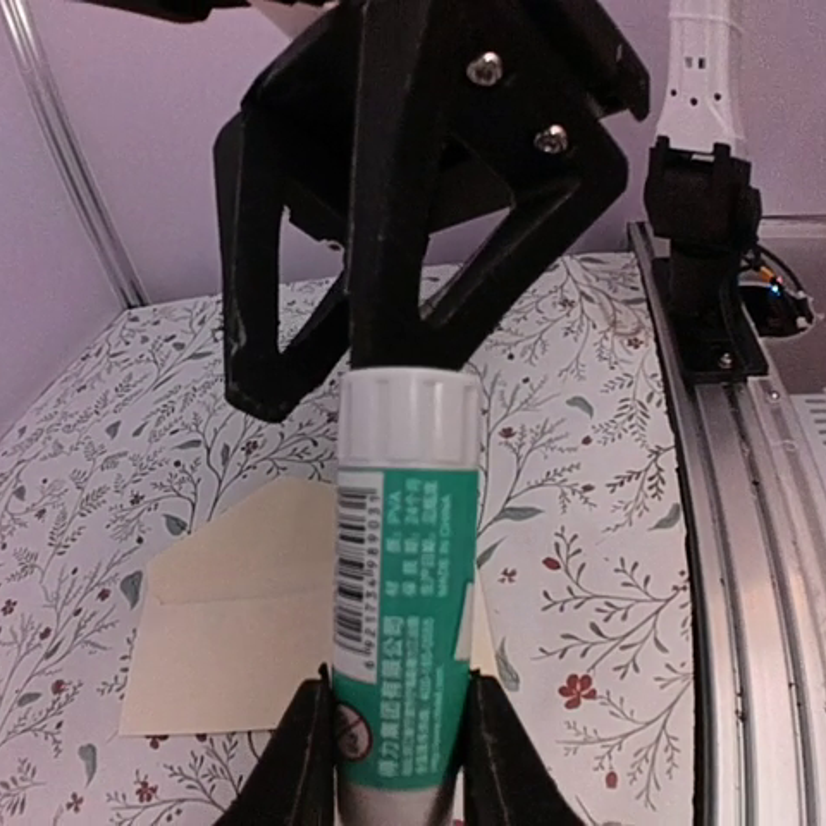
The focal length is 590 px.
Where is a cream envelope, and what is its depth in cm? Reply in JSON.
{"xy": [234, 628], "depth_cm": 32.7}
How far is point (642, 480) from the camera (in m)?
0.343
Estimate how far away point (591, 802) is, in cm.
20.6
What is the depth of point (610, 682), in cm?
25.0
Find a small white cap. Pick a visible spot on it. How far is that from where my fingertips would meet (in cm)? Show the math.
Where the fingertips would meet: pixel (398, 702), depth: about 9.4 cm
Small white cap: pixel (406, 417), depth: about 8.2 cm
Ahead = object depth - fingertip depth = 8.2 - 9.4 = -1.2 cm
Right of the fingertips: about 0.1 cm
Down from the fingertips: about -5.0 cm
Distance = sqrt(ahead^2 + right^2 + down^2) = sqrt((-1.2)^2 + 0.1^2 + (-5.0)^2) = 5.1 cm
